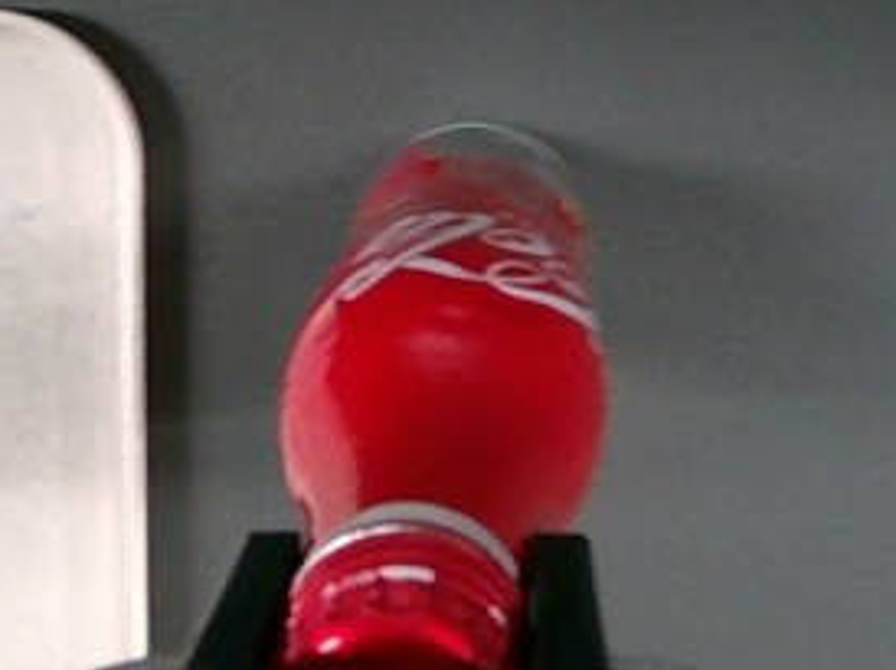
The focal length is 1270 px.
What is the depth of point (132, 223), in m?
0.29
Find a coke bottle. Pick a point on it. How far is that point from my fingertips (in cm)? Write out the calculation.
Where the fingertips would meet: at (397, 607), depth ≈ 15.5 cm
Coke bottle: at (443, 410), depth ≈ 16.4 cm
Ahead = object depth - fingertip depth = 16.4 - 15.5 = 0.9 cm
Right of the fingertips ≈ 0.5 cm
Down from the fingertips ≈ -2.3 cm
Distance = √(ahead² + right² + down²) = √(0.9² + 0.5² + (-2.3)²) = 2.5 cm
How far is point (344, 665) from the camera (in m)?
0.12
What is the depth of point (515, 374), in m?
0.17
